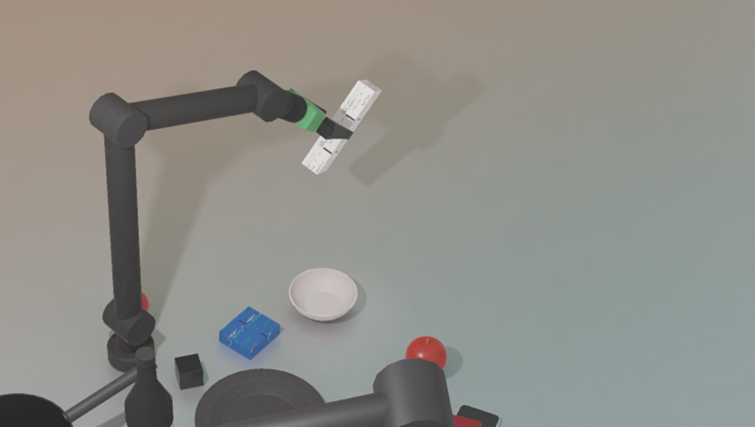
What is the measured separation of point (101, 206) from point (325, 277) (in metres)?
0.472

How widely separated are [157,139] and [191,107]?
2.423 feet

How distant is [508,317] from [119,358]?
704mm

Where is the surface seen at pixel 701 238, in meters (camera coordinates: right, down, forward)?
(0.618, 0.048, 3.490)

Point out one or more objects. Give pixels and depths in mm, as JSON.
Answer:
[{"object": "cube", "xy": [189, 371], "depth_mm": 3127}, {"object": "bowl", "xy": [322, 294], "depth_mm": 3331}]

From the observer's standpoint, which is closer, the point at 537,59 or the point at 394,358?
the point at 394,358

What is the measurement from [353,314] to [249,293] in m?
0.194

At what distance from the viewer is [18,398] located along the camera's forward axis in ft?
9.777

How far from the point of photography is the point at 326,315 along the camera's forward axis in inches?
129.58

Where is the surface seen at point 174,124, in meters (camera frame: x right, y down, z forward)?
(-0.322, -0.142, 2.898)

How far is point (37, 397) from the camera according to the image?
117.03 inches

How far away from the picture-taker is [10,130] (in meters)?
3.634

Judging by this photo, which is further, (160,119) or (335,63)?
(335,63)

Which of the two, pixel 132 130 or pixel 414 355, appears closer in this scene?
pixel 132 130

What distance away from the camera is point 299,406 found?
3125 mm

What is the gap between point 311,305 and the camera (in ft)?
10.852

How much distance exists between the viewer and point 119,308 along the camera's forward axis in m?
3.090

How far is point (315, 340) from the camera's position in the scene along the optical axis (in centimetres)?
325.1
